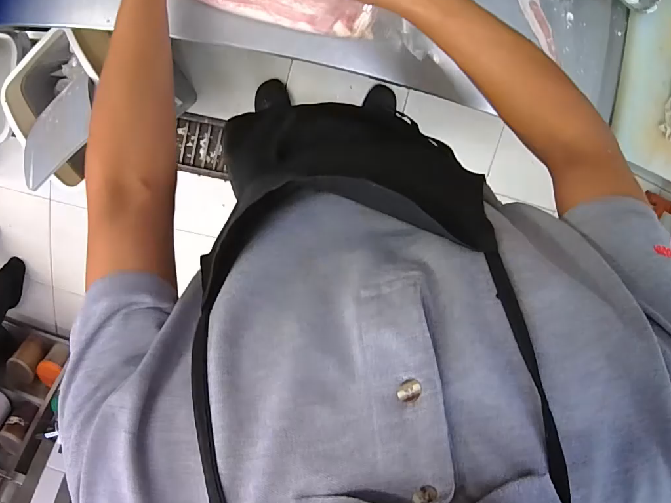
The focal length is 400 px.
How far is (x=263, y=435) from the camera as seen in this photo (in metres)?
0.176

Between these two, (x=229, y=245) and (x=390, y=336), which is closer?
(x=390, y=336)

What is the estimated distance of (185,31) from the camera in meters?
0.408

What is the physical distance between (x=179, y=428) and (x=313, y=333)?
0.288 ft

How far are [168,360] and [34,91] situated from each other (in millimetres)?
827

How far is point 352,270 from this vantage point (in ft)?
0.786

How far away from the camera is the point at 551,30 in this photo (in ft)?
1.420

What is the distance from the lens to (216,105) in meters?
1.205

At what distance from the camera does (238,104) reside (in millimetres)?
1214

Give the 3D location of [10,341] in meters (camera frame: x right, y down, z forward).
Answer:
(-1.322, 0.417, 1.231)

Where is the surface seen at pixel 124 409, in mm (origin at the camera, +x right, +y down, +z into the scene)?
(-107, 86, 179)

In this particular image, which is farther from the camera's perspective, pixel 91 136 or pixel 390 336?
pixel 91 136

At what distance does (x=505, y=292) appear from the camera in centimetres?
20.3

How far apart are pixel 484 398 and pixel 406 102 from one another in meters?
1.258

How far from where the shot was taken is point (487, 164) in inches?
55.55

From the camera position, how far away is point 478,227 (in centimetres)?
24.9

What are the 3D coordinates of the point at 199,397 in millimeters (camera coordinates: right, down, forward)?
(-69, 78, 192)

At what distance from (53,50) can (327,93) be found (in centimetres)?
83.3

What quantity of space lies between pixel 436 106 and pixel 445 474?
1.324 meters

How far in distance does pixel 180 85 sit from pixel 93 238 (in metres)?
1.092
